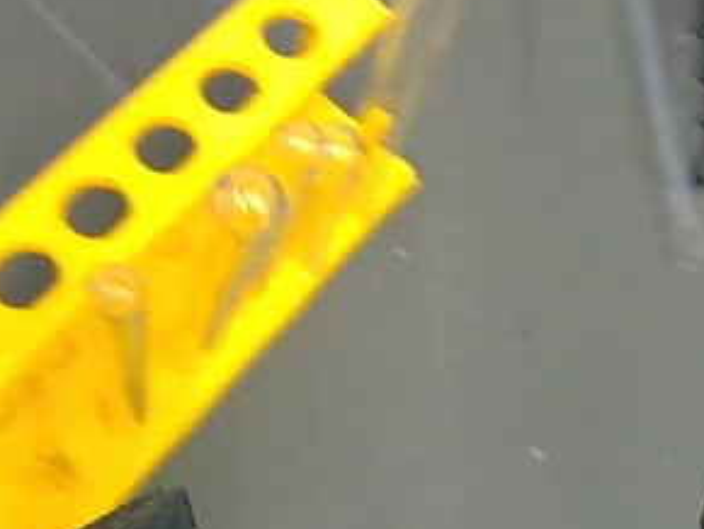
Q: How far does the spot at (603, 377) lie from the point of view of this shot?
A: Approximately 42.0 cm.
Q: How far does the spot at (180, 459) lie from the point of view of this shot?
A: Approximately 37.4 cm.
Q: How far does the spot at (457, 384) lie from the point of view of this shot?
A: Approximately 40.6 cm.
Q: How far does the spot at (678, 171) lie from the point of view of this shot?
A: Approximately 47.0 cm.
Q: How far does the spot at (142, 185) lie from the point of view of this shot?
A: Approximately 31.7 cm.
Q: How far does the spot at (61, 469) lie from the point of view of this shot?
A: Approximately 35.1 cm.
